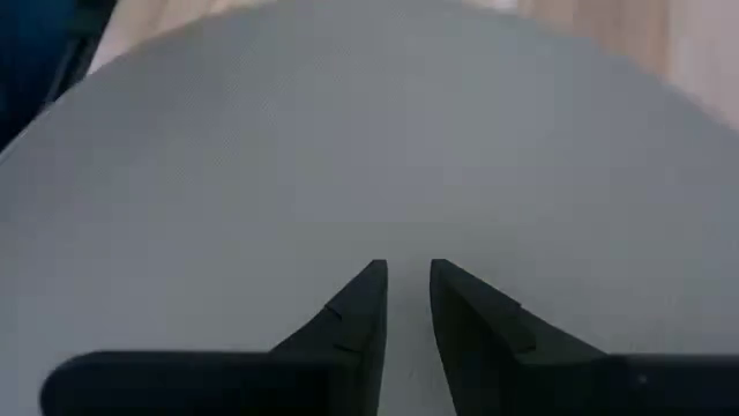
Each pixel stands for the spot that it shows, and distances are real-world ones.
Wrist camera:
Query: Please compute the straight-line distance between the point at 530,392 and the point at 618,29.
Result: 139 mm
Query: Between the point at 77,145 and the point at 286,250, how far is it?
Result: 118 mm
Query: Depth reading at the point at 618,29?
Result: 133 mm
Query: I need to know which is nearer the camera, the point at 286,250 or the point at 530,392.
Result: the point at 530,392
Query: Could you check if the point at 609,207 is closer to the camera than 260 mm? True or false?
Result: true
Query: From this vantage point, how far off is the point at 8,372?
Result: 148 mm
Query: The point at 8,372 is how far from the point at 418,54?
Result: 206 mm
